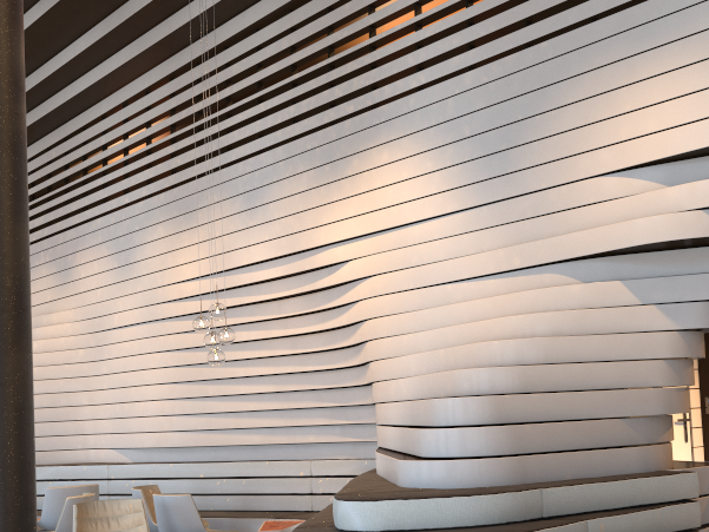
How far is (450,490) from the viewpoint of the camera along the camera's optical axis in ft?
19.0

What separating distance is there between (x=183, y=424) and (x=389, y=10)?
517 centimetres

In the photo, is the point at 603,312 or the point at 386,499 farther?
the point at 603,312

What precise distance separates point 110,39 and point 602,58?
6507mm

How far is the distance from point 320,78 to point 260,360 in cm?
299

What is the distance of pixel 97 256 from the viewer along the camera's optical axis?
13.0m

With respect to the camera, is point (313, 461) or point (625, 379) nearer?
point (625, 379)

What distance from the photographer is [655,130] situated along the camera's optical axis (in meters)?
6.65

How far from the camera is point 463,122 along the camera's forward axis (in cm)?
805

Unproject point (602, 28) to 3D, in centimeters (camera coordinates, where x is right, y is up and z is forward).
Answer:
(166, 158, 704)

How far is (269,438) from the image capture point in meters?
10.8

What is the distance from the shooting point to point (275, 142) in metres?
10.1

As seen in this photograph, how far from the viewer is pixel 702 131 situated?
20.9 feet

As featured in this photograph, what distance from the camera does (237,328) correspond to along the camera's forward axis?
10827 mm

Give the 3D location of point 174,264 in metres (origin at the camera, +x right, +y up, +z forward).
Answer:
(-1.97, 0.01, 11.51)

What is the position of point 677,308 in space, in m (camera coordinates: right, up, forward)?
(2.08, -0.27, 6.62)

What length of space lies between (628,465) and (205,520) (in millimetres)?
5107

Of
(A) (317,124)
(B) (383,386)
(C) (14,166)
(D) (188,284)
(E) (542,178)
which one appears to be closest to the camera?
(C) (14,166)

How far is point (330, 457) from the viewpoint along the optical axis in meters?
10.5

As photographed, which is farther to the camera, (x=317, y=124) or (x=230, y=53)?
(x=230, y=53)

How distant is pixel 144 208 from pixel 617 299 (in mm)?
6794

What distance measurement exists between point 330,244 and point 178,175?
2812 millimetres

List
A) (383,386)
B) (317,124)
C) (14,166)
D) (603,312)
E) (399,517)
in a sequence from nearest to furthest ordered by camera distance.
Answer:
1. (399,517)
2. (14,166)
3. (603,312)
4. (383,386)
5. (317,124)
